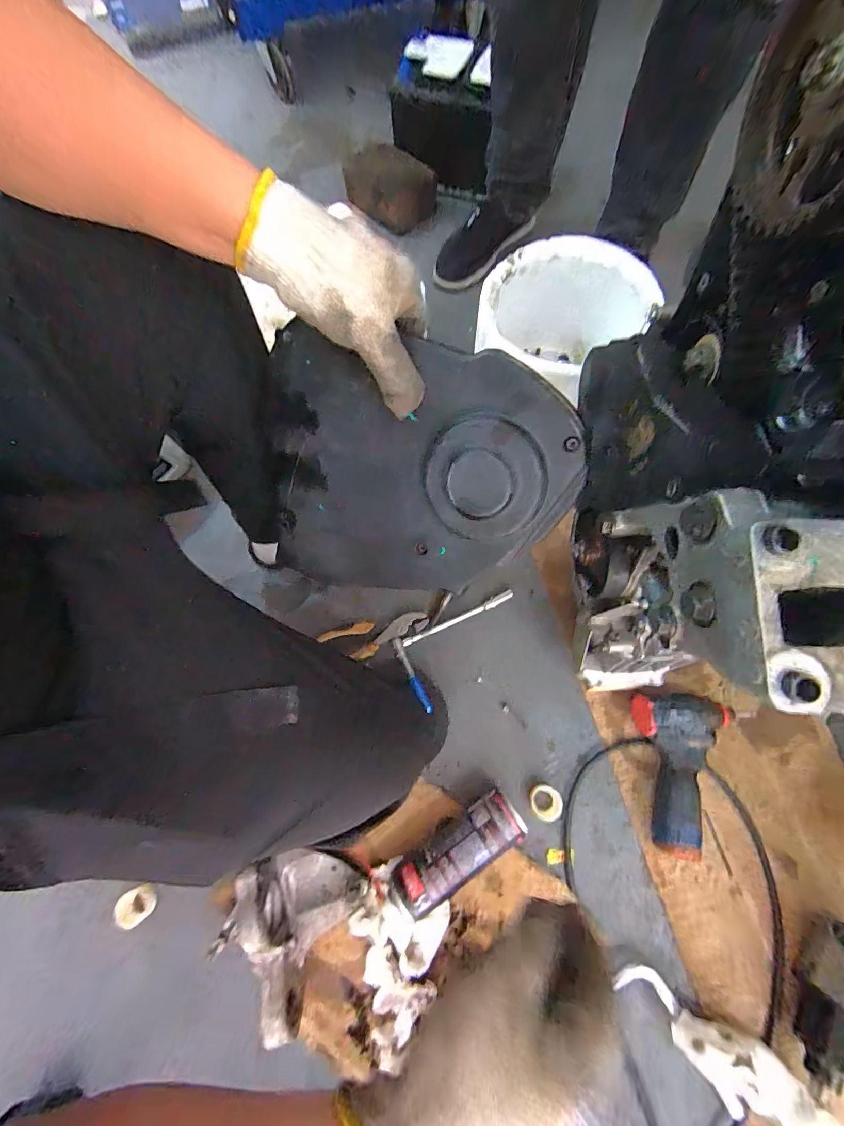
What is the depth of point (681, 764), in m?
0.534
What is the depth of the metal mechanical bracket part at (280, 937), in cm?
51.2
